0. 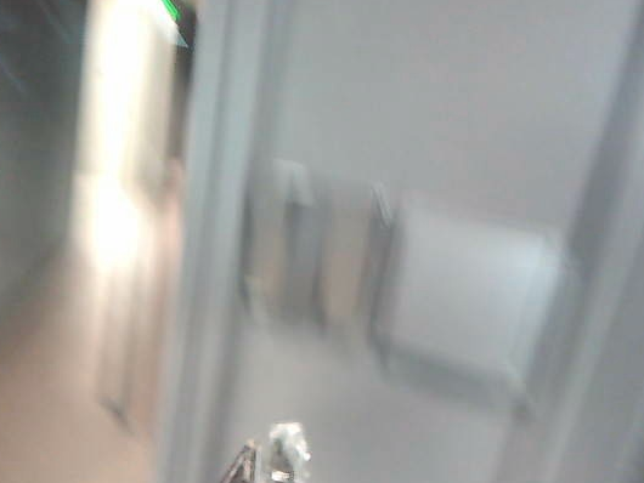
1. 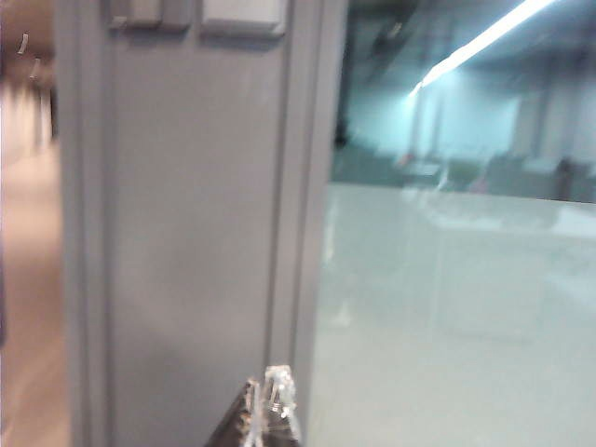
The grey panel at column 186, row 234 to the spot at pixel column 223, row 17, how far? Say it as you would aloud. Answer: Twenty-four centimetres
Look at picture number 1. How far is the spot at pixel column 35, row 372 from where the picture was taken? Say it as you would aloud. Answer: Two hundred five centimetres
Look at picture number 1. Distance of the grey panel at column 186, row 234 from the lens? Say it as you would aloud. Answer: Fifty centimetres
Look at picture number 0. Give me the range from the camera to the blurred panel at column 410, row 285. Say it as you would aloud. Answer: Thirty-one centimetres
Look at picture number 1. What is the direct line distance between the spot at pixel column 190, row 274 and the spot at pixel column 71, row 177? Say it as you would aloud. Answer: Seventeen centimetres
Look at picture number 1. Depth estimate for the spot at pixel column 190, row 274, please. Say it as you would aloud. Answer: Fifty centimetres
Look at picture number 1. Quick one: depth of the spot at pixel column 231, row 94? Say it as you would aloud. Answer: Forty-seven centimetres
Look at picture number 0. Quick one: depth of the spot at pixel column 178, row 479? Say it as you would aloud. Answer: Forty-two centimetres
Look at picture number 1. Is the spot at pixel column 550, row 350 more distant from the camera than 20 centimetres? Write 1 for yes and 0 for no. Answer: 1
